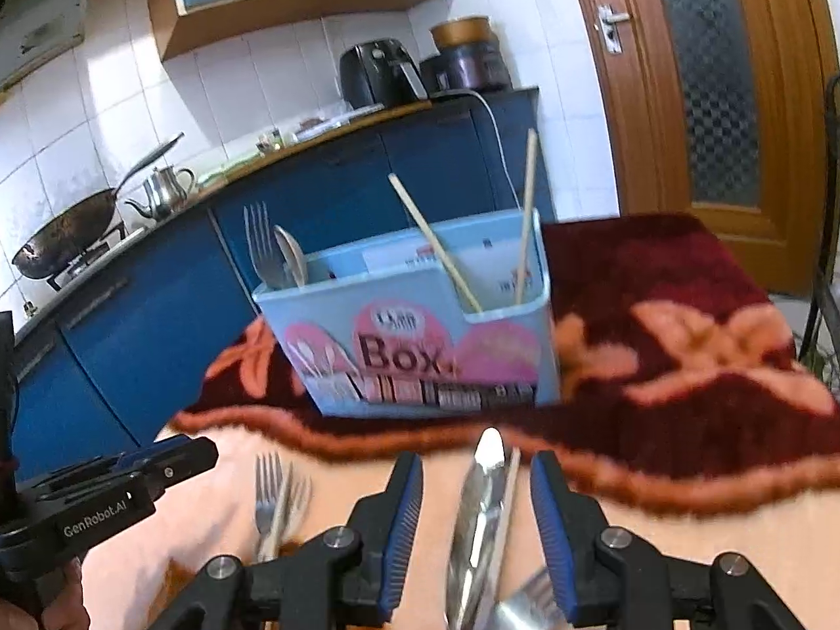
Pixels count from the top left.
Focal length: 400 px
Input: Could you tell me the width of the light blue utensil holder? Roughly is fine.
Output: Around 13 cm
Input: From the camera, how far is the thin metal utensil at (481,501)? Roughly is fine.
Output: Around 20 cm
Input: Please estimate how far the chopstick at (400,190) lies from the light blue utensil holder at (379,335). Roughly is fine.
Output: Around 10 cm
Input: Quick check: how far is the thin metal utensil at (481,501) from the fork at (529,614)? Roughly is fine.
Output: Around 7 cm
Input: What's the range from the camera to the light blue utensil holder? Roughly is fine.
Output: Around 23 cm
